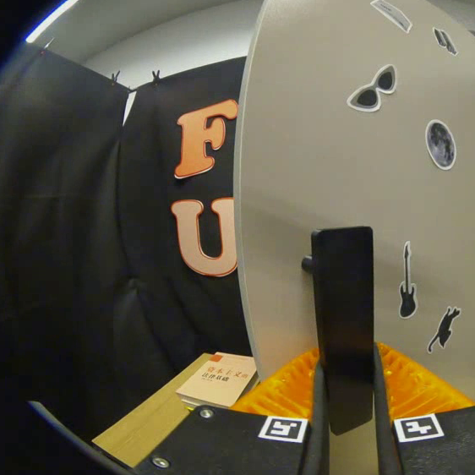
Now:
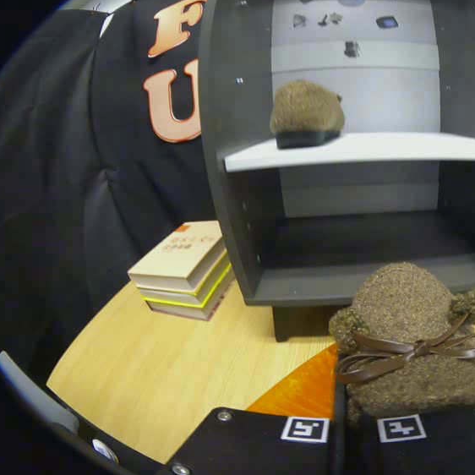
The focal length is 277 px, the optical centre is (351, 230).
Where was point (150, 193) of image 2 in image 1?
[178, 310]
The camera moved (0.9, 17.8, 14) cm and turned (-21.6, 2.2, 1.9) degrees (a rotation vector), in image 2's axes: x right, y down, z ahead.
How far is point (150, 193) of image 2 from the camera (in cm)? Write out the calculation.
Same point in image 1: (178, 310)
Lens distortion: too large to triangulate
Depth by eye ~ 75.6 cm
